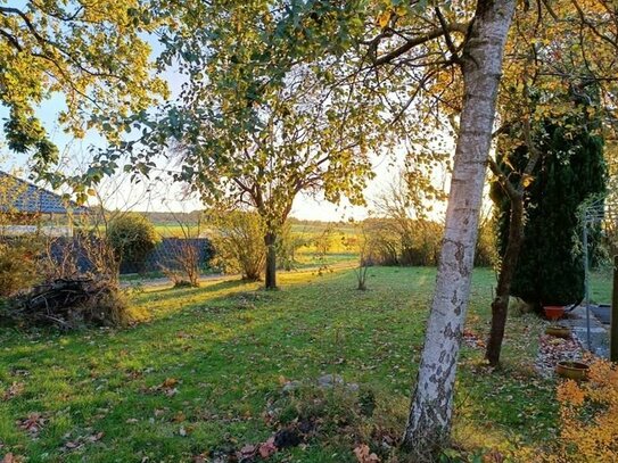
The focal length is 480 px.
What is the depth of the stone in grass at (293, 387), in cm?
485.0
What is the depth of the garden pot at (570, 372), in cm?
556.6
